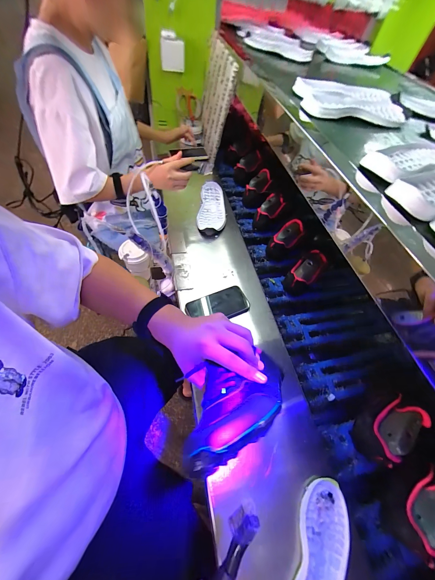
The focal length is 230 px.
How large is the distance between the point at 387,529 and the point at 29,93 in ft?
4.015

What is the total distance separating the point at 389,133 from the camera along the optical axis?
57.8cm

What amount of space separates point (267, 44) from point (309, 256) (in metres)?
0.932

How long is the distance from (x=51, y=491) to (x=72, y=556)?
0.392 feet

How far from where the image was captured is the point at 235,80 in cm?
81.2

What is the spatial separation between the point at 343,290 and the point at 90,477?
75.5 cm

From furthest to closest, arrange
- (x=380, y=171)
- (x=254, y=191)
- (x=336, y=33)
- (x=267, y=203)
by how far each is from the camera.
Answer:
(x=336, y=33)
(x=254, y=191)
(x=267, y=203)
(x=380, y=171)

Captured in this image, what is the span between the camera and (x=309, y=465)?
43.5 cm

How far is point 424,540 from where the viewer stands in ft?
1.186

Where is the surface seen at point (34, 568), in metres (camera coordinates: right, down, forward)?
(-0.197, 0.299, 0.240)

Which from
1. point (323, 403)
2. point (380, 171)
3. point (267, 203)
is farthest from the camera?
point (267, 203)

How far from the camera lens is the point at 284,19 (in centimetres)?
114.8

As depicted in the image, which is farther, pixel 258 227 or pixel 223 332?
pixel 258 227

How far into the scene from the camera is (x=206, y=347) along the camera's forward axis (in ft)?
0.932

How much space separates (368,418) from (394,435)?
0.164 ft

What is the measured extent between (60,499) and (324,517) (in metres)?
0.418

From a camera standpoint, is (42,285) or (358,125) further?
(358,125)

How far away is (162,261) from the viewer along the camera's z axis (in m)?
0.611

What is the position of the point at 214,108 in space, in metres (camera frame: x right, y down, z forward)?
(-0.010, -0.784, 1.001)

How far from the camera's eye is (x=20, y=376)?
0.868 feet

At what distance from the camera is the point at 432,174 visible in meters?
0.397

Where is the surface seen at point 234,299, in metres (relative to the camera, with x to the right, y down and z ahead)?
(0.047, 0.027, 0.622)

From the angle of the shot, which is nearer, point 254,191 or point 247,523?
point 247,523
